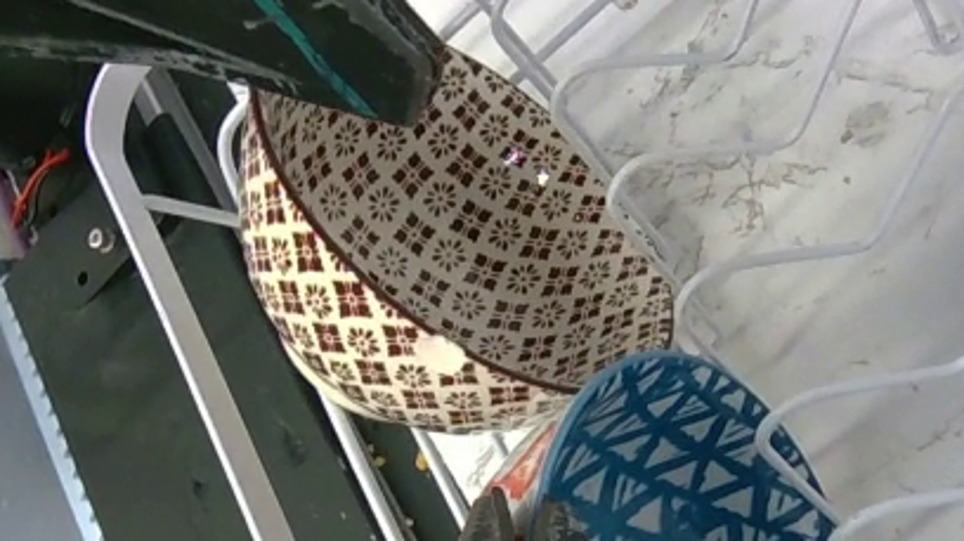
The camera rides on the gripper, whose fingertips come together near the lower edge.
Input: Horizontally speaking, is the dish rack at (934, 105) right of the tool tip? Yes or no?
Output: yes
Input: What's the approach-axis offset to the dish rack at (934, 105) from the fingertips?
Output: It's 0.142 m.
